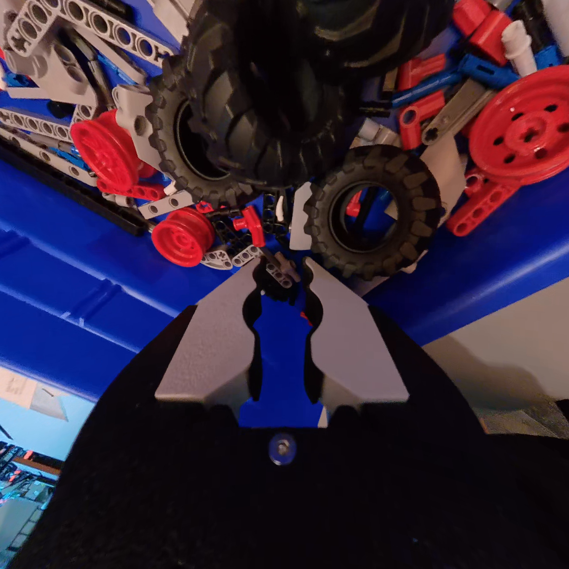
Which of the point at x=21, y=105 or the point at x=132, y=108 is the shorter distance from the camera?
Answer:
The point at x=132, y=108
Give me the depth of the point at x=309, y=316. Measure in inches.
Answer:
4.3 inches
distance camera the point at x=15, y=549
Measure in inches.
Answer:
147.7 inches
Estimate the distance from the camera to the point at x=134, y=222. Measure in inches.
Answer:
5.7 inches
